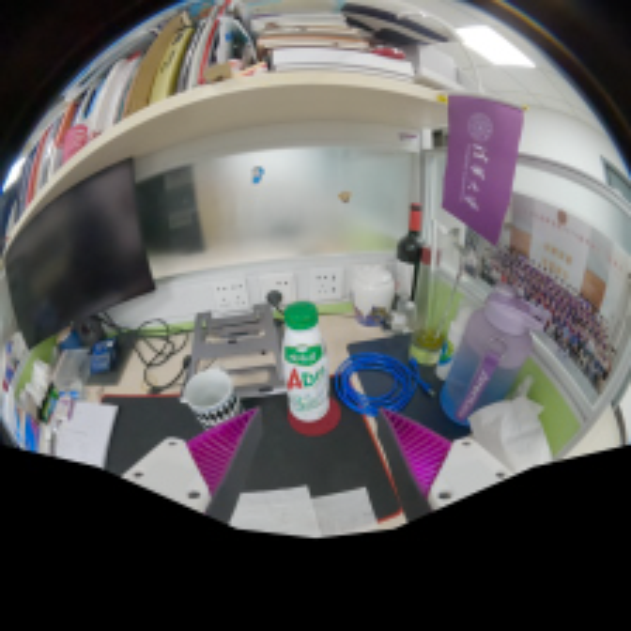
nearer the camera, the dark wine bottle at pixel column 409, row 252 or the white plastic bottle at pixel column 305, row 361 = The white plastic bottle.
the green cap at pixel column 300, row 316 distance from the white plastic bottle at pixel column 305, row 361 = 0.06 meters.
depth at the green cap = 0.27 meters.
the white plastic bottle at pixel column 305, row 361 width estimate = 0.05 meters.
